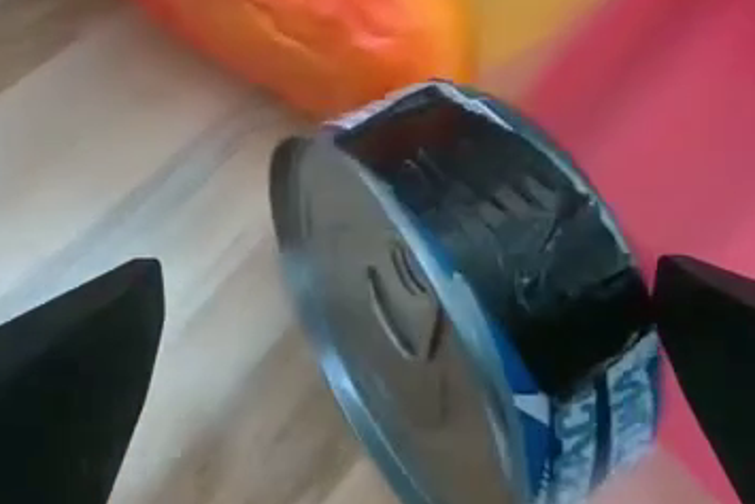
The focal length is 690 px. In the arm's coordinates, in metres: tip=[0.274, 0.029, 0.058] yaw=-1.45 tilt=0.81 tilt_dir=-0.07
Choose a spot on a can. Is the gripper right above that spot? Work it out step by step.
Can: pixel (466, 283)
Going straight down, the gripper lands at: (419, 286)
Offset right in the image ~ 0.003 m
Offset up in the image ~ -0.003 m
Image right, in the arm's axes = (cos(yaw), sin(yaw)) = (cos(-1.45), sin(-1.45)) = (0.121, -0.993)
Image up, in the arm's axes = (-sin(yaw), cos(yaw)) = (0.993, 0.121)
Move = offset right * image right + offset up * image up = 0.003 * (0.121, -0.993) + (-0.003) * (0.993, 0.121) = (-0.003, -0.003) m
New position = tip + move = (0.274, 0.029) + (-0.003, -0.003) = (0.271, 0.026) m
Length of the move = sqrt((-0.003)**2 + (-0.003)**2) = 0.004 m
Lined up (within 0.02 m)? 0.004 < 0.02, so yes
